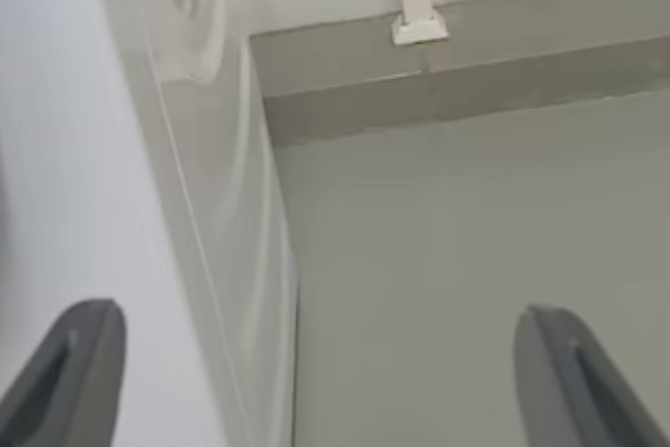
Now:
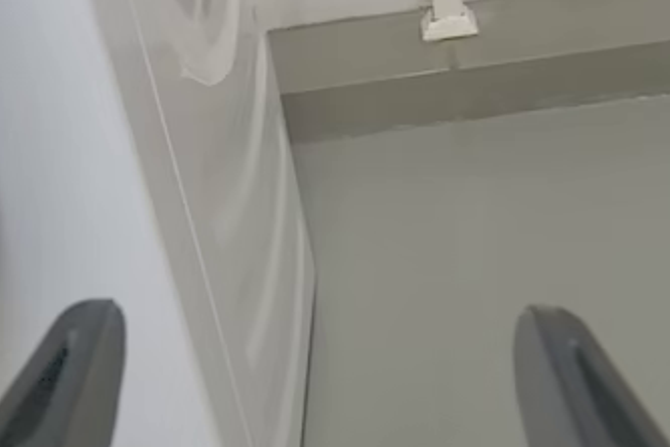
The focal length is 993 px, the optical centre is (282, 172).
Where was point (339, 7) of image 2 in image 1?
[310, 12]
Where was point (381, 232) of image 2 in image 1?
[360, 232]
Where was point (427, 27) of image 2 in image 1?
[398, 31]
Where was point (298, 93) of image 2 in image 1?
[277, 97]
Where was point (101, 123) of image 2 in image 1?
[110, 117]
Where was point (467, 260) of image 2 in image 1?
[446, 257]
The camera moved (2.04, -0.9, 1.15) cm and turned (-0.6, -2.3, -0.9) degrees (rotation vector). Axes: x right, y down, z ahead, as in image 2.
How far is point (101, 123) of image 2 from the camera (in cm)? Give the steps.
Match in image 1: (110, 117)
Lens distortion: small
With the camera's turn undone = (110, 117) rotated by (0.6, 2.3, 0.9) degrees = (152, 105)
Shift in x = 152 − 101 = 51 px
Pixels from centre = 152 − 282 = -130 px
Depth = (focal length × move right − pixels from centre × move ahead) ÷ shift = (993 × 2.04 − (-130) × 1.15) ÷ 51 = (2025.72 − (-149.5)) ÷ 51 = 2175.22 ÷ 51 = 42.7 cm
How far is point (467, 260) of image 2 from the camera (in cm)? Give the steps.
Match in image 1: (446, 257)
Lens distortion: small
With the camera's turn undone = (446, 257) rotated by (0.6, 2.3, 0.9) degrees = (486, 250)
Shift in x = 486 − 467 = 19 px
Pixels from centre = 486 − 282 = 204 px
Depth = (focal length × move right − pixels from centre × move ahead) ÷ shift = (993 × 2.04 − 204 × 1.15) ÷ 19 = (2025.72 − 234.6) ÷ 19 = 1791.12 ÷ 19 = 94.3 cm
